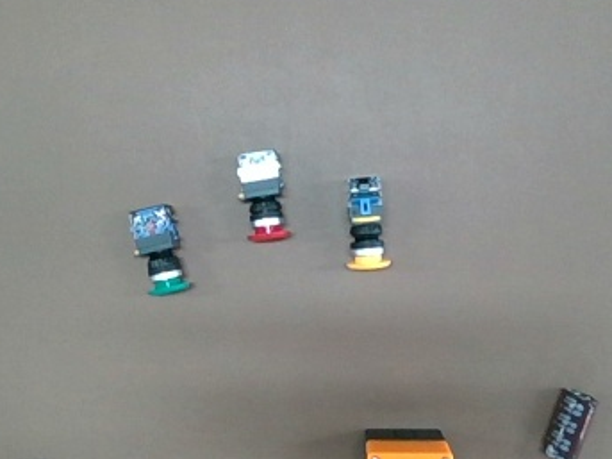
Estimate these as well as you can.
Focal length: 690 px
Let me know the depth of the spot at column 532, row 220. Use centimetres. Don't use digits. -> sixty-two centimetres
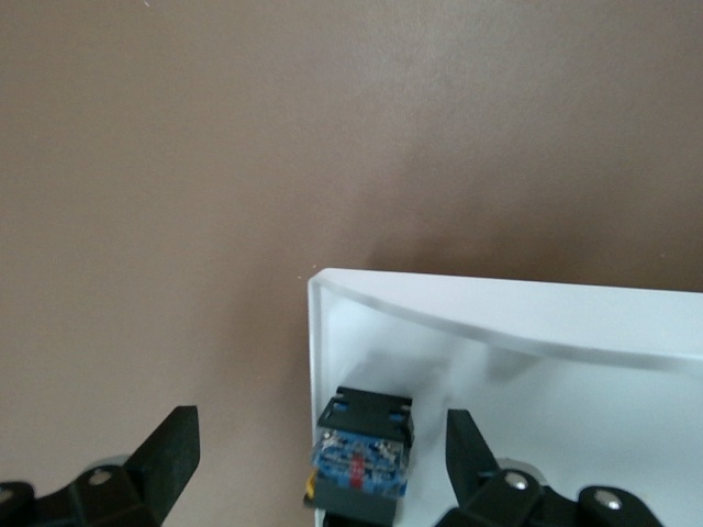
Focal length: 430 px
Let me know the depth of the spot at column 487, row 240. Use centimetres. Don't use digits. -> twenty-three centimetres
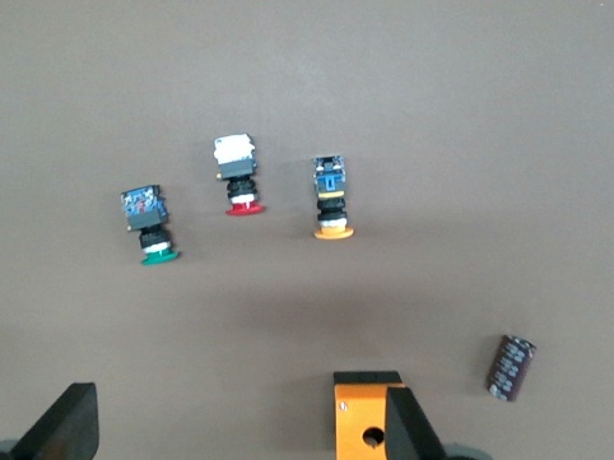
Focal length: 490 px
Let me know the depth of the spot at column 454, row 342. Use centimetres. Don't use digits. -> fifty-four centimetres
